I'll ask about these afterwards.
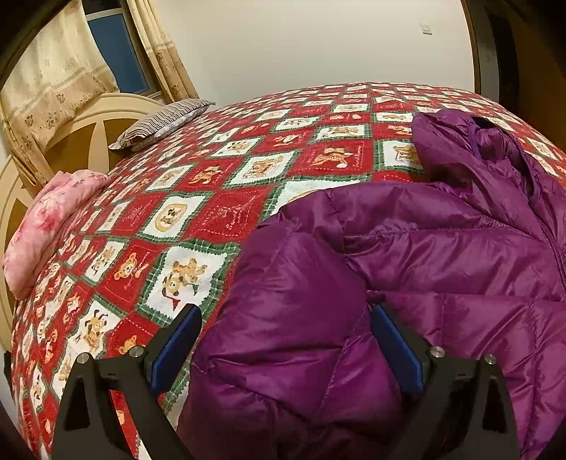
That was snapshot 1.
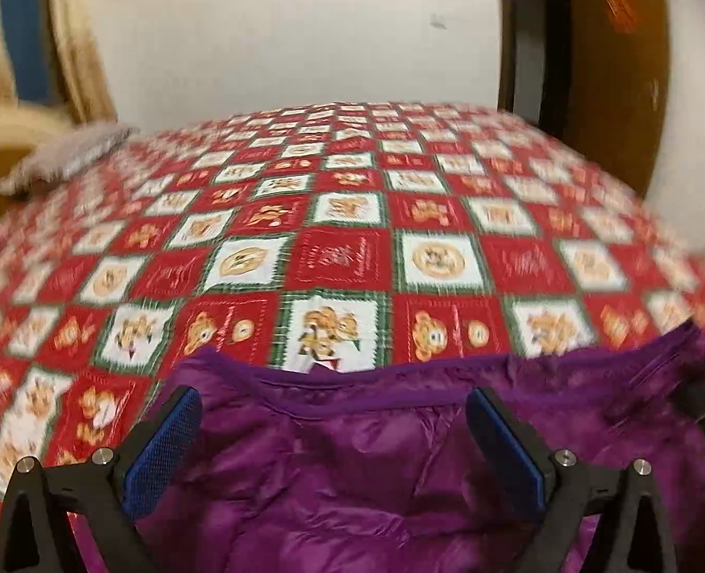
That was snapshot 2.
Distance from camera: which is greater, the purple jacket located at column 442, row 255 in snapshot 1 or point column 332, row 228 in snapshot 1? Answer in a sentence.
Looking at the purple jacket located at column 442, row 255 in snapshot 1 and point column 332, row 228 in snapshot 1, the one further back is point column 332, row 228 in snapshot 1.
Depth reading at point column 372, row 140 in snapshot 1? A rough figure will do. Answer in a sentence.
In camera coordinates, point column 372, row 140 in snapshot 1 has a depth of 24 centimetres.
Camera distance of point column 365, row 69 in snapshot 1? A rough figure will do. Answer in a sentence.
Relative to the camera, point column 365, row 69 in snapshot 1 sits at a depth of 121 centimetres.
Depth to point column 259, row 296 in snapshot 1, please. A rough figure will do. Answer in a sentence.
Along the camera's viewing axis, point column 259, row 296 in snapshot 1 is 9 centimetres out.
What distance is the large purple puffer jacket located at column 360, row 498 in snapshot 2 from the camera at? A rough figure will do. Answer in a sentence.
The distance from the camera to the large purple puffer jacket located at column 360, row 498 in snapshot 2 is 13 centimetres.
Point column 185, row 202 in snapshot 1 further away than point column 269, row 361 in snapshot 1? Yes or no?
yes
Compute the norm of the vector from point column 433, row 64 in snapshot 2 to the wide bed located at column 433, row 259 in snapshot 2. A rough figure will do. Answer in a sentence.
distance from point column 433, row 64 in snapshot 2 to the wide bed located at column 433, row 259 in snapshot 2 is roughly 191 centimetres
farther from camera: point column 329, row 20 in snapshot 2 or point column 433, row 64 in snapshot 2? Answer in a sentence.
Of point column 329, row 20 in snapshot 2 and point column 433, row 64 in snapshot 2, the camera is farther from point column 433, row 64 in snapshot 2.
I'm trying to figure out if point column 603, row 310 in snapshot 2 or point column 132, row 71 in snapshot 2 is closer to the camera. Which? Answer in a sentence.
Between point column 132, row 71 in snapshot 2 and point column 603, row 310 in snapshot 2, the nearer to the camera turns out to be point column 603, row 310 in snapshot 2.
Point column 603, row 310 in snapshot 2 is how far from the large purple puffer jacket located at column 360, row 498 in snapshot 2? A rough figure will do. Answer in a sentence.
distance from the large purple puffer jacket located at column 360, row 498 in snapshot 2 to point column 603, row 310 in snapshot 2 is roughly 27 centimetres
